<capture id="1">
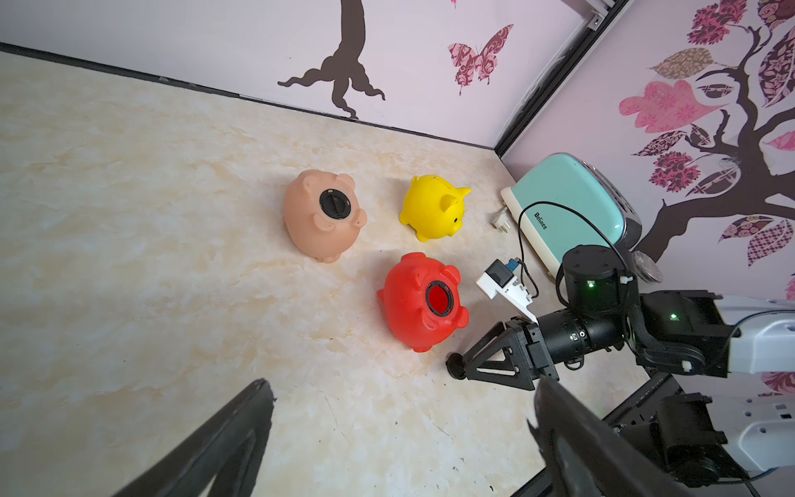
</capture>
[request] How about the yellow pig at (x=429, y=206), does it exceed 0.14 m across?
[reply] No
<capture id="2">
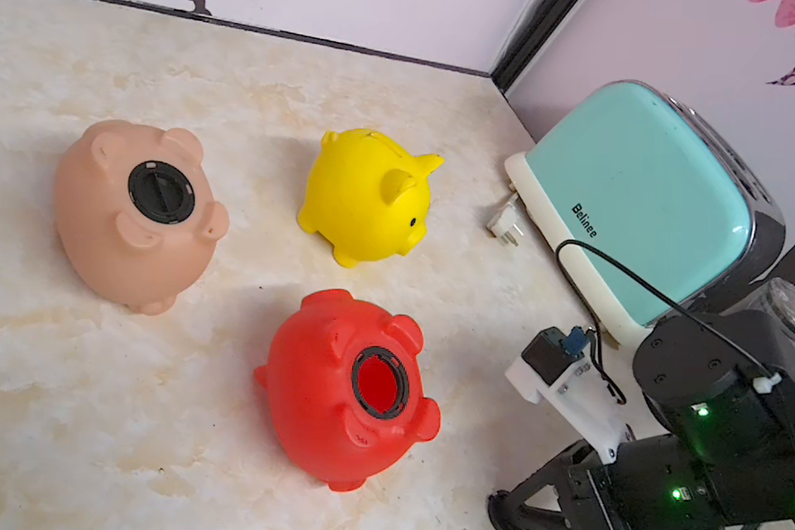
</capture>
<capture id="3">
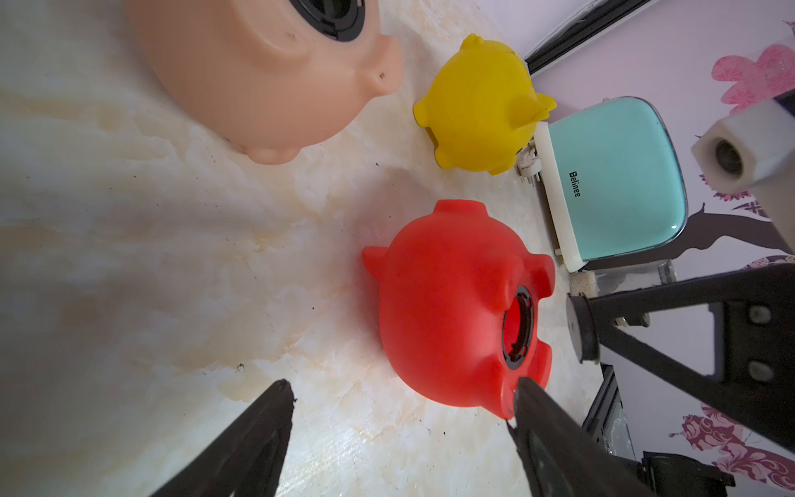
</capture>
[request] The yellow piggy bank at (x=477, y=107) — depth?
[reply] 0.25 m
